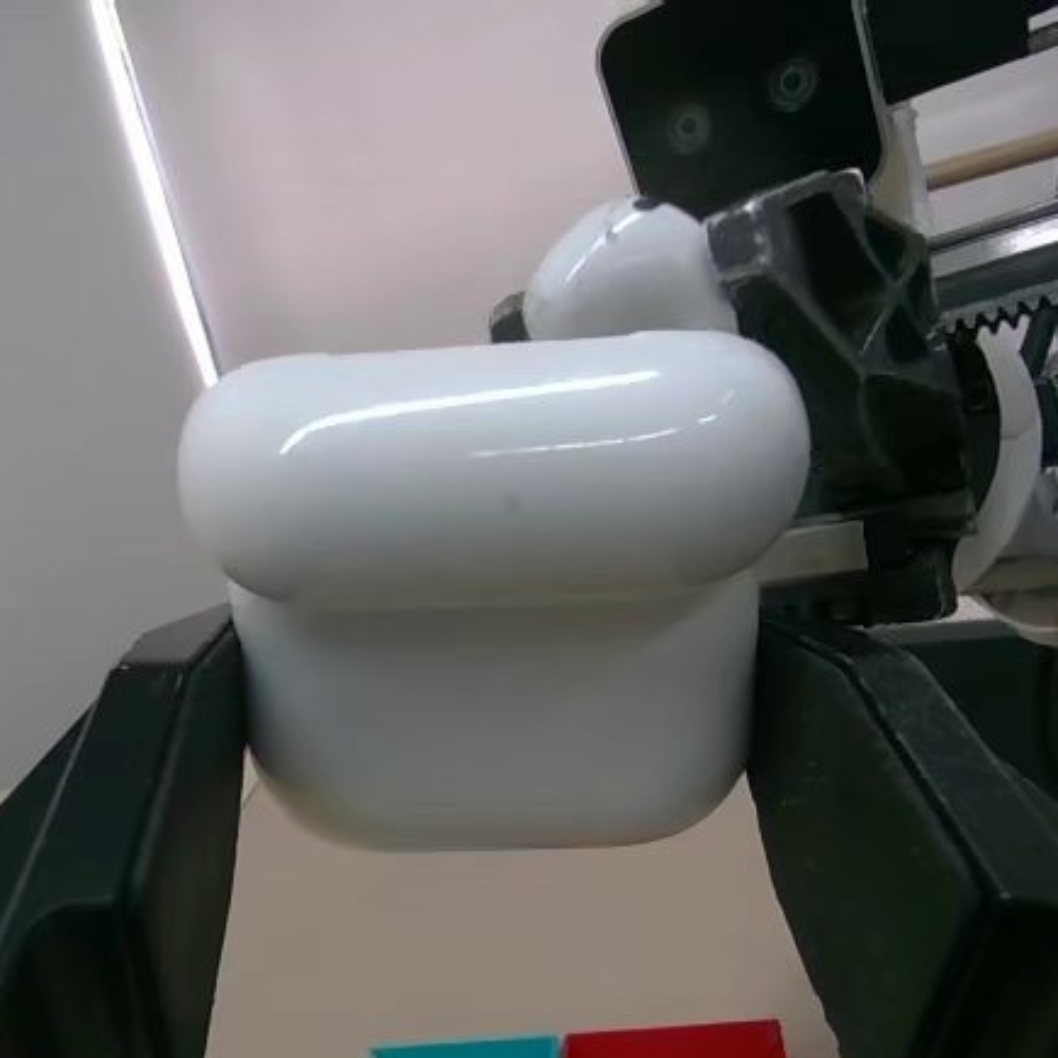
**The earbud and the case: which of them is farther from the lens?**
the earbud

**Judging by the image, how wide do you think the case is?**
4.7 cm

